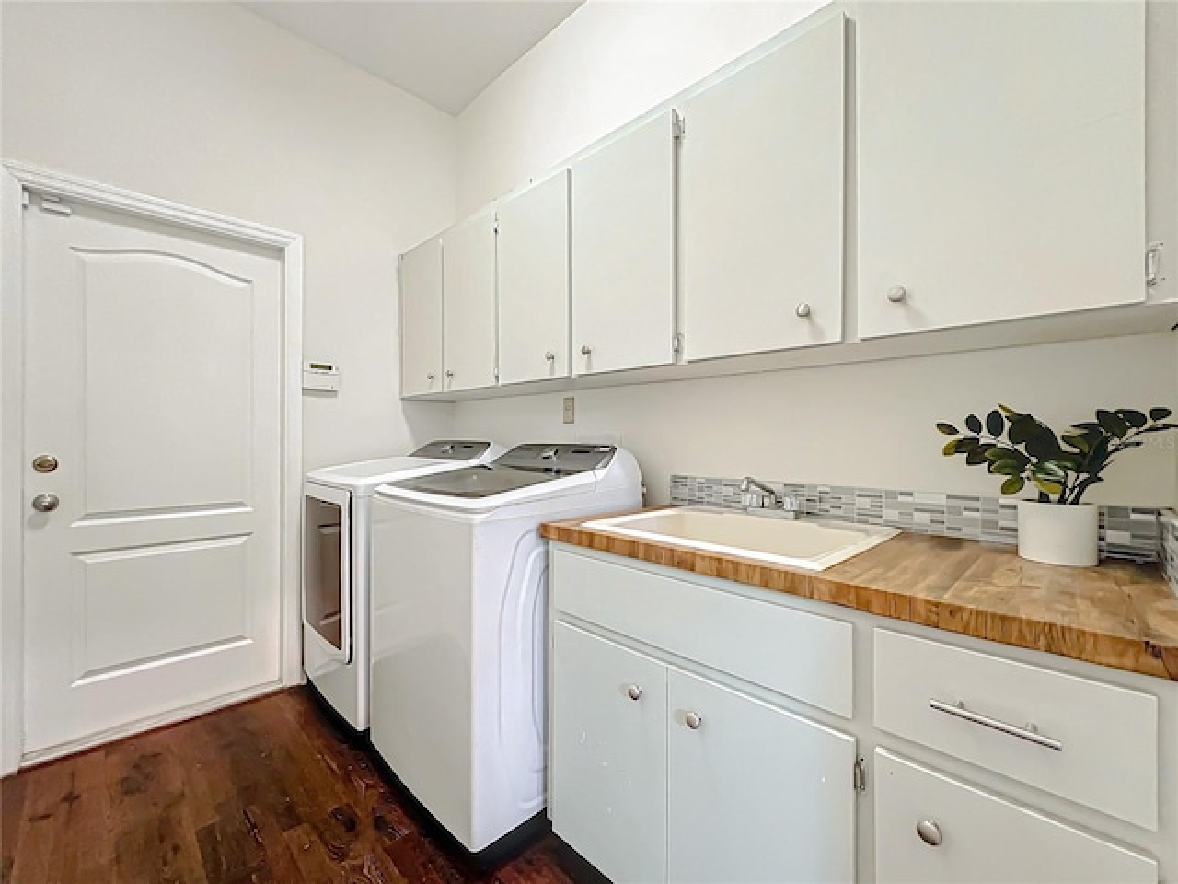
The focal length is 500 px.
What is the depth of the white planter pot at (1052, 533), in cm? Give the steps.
Edge pixels: (1017, 532), (1099, 532)
True span ≈ 15.5 cm
Span in pixels = 1099 − 1017 = 82 px
Distance from the camera = focal length × true span / span in pixels = 500 × 15.5 / 82 = 94.5 cm
